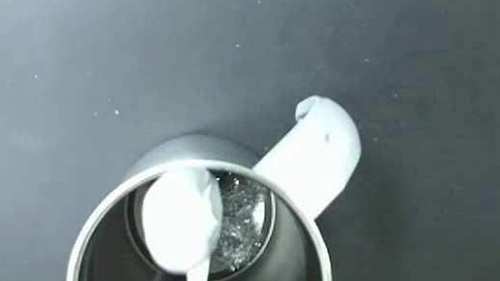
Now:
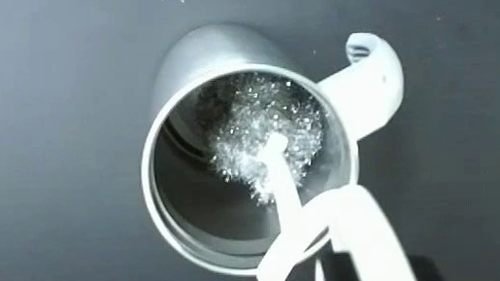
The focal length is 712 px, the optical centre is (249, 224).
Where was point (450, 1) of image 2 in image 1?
[405, 76]
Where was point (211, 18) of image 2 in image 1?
[150, 128]
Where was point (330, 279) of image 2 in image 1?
on the gripper
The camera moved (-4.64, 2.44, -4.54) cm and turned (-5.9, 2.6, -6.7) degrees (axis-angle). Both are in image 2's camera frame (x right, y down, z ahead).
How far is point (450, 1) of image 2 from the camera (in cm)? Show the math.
Same point in image 1: (405, 76)
Lens distortion: small
Corrected for the turn = (405, 76) rotated by (5.9, -2.6, 6.7) degrees = (396, 17)
Parallax in x = 396 − 450 = -54 px
Pixels from centre = 396 − 249 = 147 px
Depth = (focal length × move right − pixels from centre × move ahead) ÷ parallax = (712 × (-4.64) − 147 × (-4.54)) ÷ (-54) = (-3303.68 − (-667.38)) ÷ (-54) = -2636.3 ÷ (-54) = 48.8 cm
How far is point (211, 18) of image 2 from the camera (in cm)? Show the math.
Same point in image 1: (150, 128)
Lens distortion: small
Corrected for the turn = (150, 128) rotated by (5.9, -2.6, 6.7) degrees = (131, 38)
Parallax in x = 131 − 211 = -80 px
Pixels from centre = 131 − 249 = -118 px
Depth = (focal length × move right − pixels from centre × move ahead) ÷ parallax = (712 × (-4.64) − (-118) × (-4.54)) ÷ (-80) = (-3303.68 − 535.72) ÷ (-80) = -3839.4 ÷ (-80) = 48.0 cm
